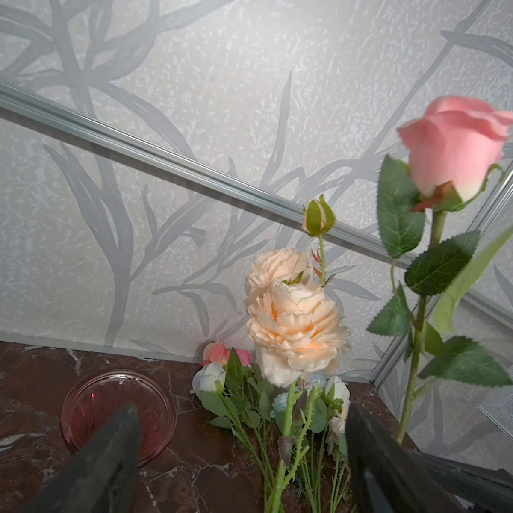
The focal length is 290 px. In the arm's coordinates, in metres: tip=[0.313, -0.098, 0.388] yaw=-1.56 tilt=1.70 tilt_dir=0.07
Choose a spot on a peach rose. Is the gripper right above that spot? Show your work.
Peach rose: at (294, 328)
Spot straight below the gripper: below the image
Offset right in the image ≈ 0.043 m
Offset up in the image ≈ 0.091 m
Image right, in the arm's axes = (cos(yaw), sin(yaw)) = (cos(-1.56), sin(-1.56)) = (0.011, -1.000)
Image up, in the arm's axes = (-sin(yaw), cos(yaw)) = (1.000, 0.011)
Move = offset right · image right + offset up · image up = 0.043 · (0.011, -1.000) + 0.091 · (1.000, 0.011) = (0.091, -0.042) m
New position = tip + move = (0.313, -0.098) + (0.091, -0.042) = (0.404, -0.140) m
Length of the move = √(0.091² + (-0.042)²) = 0.100 m
Lined up (within 0.02 m)? 0.100 ≥ 0.02, so no
